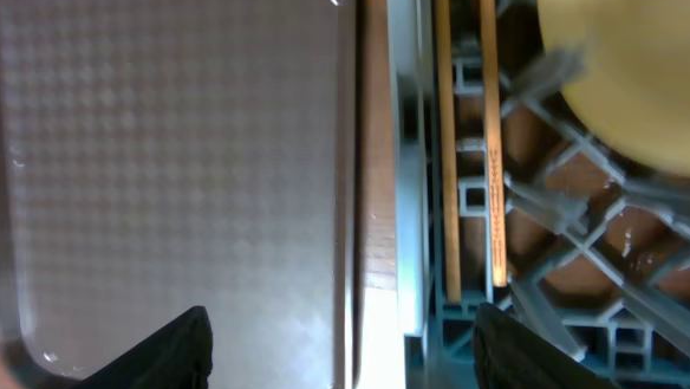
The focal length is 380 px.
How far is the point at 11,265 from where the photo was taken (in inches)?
11.59

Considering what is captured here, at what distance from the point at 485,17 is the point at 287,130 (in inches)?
4.93

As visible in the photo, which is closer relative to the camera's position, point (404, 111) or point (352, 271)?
point (404, 111)

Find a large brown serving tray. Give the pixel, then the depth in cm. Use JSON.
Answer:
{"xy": [162, 164], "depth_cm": 26.0}

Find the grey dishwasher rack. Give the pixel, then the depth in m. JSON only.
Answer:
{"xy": [415, 225], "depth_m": 0.131}

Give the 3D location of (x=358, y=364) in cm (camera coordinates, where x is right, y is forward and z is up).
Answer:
(0.8, 23.9, -10.6)

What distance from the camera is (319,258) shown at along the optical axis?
0.24 metres

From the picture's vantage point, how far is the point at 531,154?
0.684 feet

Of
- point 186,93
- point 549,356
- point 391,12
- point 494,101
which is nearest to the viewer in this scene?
point 549,356

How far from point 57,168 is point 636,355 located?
1.277 ft

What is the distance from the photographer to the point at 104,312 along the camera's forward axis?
0.920 ft

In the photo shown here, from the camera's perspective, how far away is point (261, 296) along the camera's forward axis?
0.25m

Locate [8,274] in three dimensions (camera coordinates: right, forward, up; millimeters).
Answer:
(-268, 295, -64)

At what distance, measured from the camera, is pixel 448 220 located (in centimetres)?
20.3

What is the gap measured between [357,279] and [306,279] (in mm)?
33

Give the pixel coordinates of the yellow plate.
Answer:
[633, 82]

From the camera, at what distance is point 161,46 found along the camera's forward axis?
0.833ft

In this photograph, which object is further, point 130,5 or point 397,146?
point 130,5

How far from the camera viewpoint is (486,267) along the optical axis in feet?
0.69

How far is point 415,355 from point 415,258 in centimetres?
4.2
